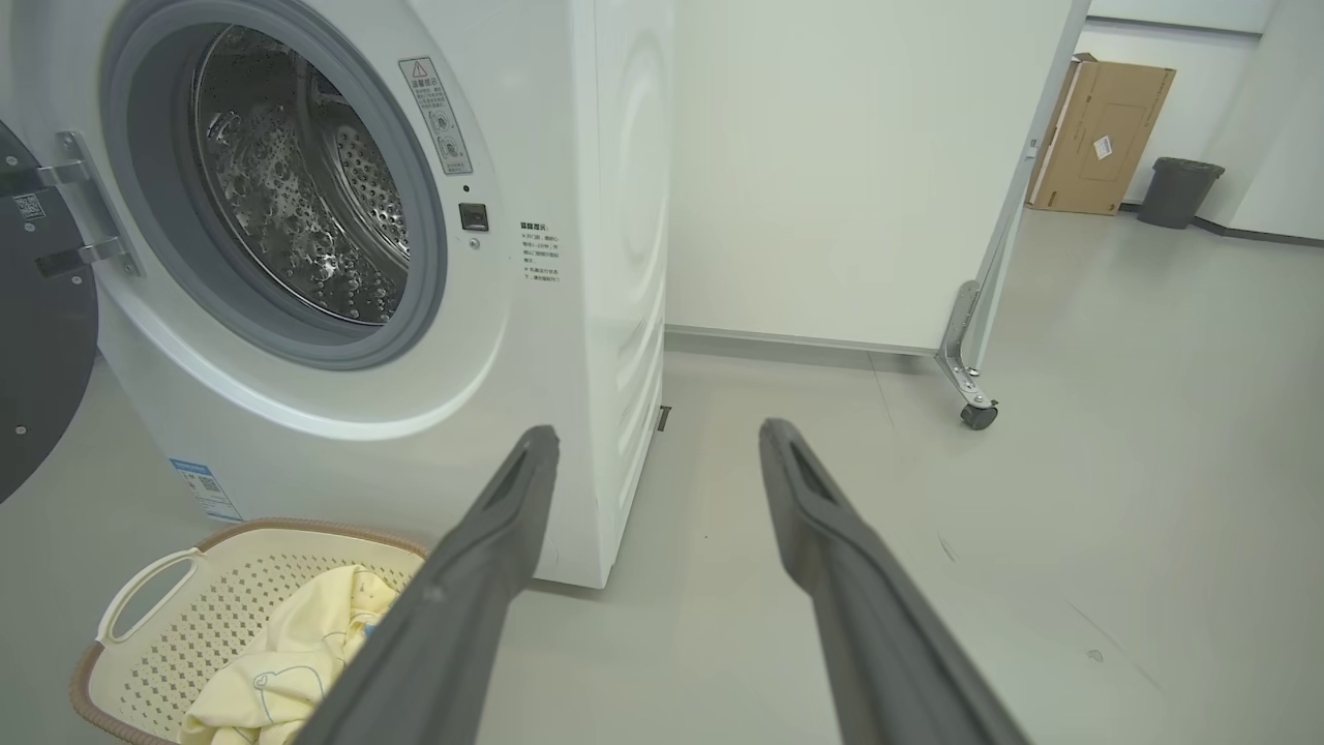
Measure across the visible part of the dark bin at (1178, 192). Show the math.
True size ≈ 24.2 cm
Edge pixels: (1150, 182), (1202, 201)
Size in pixels = √((1202 − 1150)² + (201 − 182)²) = 55 px
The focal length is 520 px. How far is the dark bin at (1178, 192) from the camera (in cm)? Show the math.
Distance from the camera = focal length × true size ÷ size in pixels = 520 × 24.2 ÷ 55 = 228.8 cm
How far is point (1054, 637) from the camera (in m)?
0.58
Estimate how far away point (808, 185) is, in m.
0.92
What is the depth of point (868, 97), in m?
0.83
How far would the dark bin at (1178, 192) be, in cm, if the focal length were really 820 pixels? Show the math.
Distance from the camera = focal length × true size ÷ size in pixels = 820 × 24.2 ÷ 55 = 360.8 cm
